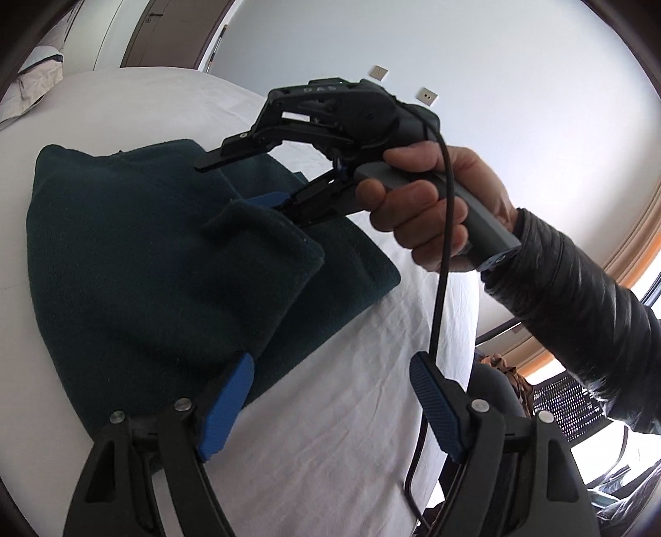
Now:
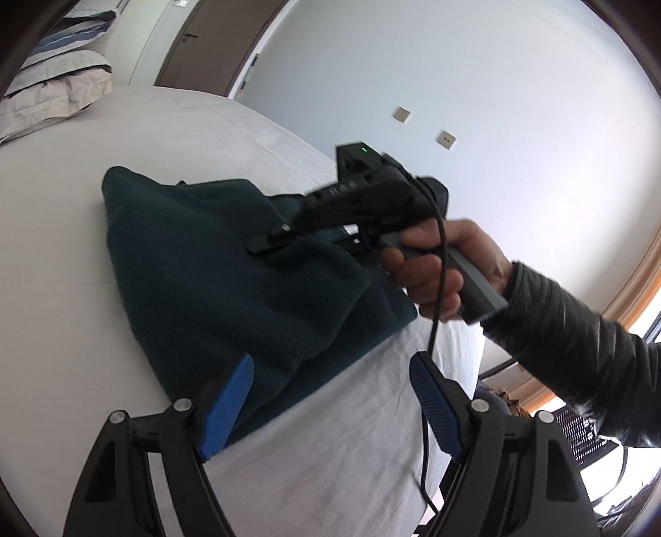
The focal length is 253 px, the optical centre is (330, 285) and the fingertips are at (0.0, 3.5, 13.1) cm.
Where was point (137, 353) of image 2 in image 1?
[51, 365]
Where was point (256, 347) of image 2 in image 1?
[163, 352]
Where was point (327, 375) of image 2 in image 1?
[278, 371]
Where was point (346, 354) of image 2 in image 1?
[305, 338]
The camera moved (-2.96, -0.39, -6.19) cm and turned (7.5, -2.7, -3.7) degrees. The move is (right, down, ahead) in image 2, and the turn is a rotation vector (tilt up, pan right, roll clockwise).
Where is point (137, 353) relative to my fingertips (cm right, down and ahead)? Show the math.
Match in image 1: (51, 365)
Lens distortion: too large to triangulate
Depth: about 13.8 cm
Right of the camera: about -13.8 cm
Down from the camera: about 4.9 cm
Offset = (right, down, depth) - fingertips = (-13.8, 4.9, 13.8) - (0.0, 3.5, 13.1) = (-13.8, 1.4, 0.7) cm
Would closing now pinch that exact spot? no
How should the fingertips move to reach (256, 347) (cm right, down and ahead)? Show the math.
Match in image 1: (163, 352)
Lens distortion: too large to triangulate
Depth: about 16.9 cm
Right of the camera: about -5.2 cm
Down from the camera: about 4.3 cm
Offset = (right, down, depth) - fingertips = (-5.2, 4.3, 16.9) - (0.0, 3.5, 13.1) = (-5.2, 0.8, 3.8) cm
Would closing now pinch that exact spot? no
